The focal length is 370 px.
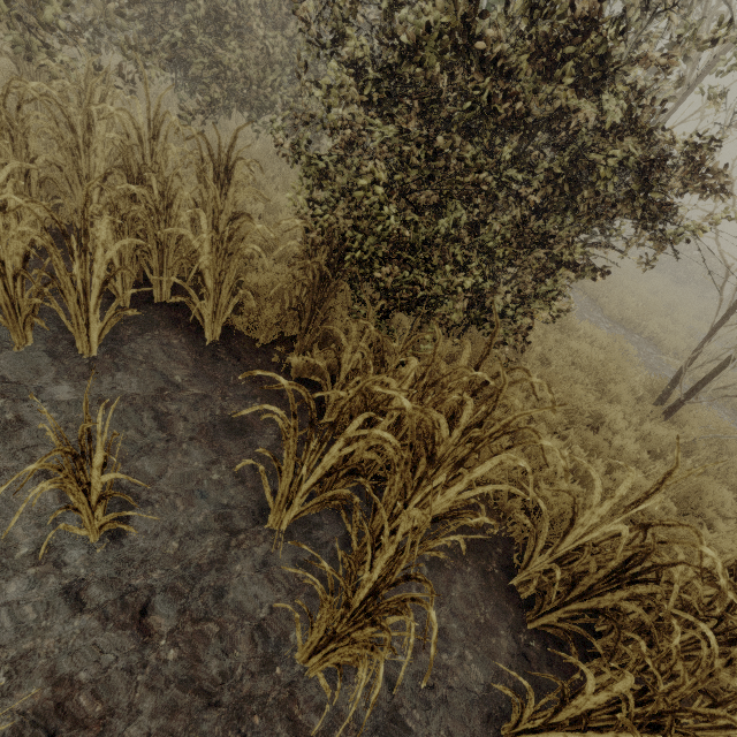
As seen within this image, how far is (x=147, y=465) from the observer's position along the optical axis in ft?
9.67

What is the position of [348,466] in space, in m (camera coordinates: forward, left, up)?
(2.43, 0.13, -0.65)

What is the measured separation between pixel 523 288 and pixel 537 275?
0.53 metres

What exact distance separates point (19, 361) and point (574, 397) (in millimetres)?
6441

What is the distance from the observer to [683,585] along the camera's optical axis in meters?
2.86

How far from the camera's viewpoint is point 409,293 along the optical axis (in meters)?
3.80

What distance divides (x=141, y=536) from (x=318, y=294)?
2.70 m

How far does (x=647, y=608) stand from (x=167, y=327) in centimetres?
515

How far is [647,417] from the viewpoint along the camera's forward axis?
627 centimetres

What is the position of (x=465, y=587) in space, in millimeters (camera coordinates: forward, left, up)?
(3172, -838, -1888)

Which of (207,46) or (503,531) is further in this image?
(207,46)

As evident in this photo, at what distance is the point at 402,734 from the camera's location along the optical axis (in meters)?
2.31

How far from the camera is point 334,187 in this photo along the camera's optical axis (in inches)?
158

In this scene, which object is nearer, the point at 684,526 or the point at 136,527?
the point at 684,526

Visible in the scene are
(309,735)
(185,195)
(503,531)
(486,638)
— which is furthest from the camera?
(503,531)

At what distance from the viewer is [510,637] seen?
300 cm

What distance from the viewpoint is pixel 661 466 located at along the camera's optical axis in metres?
5.15

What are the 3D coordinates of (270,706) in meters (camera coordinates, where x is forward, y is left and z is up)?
(2.19, 0.58, -2.00)

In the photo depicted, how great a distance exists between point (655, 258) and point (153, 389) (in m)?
5.62

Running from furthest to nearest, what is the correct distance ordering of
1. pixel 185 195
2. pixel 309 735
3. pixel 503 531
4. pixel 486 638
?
1. pixel 503 531
2. pixel 185 195
3. pixel 486 638
4. pixel 309 735

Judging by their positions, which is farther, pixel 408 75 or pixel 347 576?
pixel 408 75

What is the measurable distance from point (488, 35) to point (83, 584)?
412 centimetres

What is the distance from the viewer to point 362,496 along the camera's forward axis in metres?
3.45
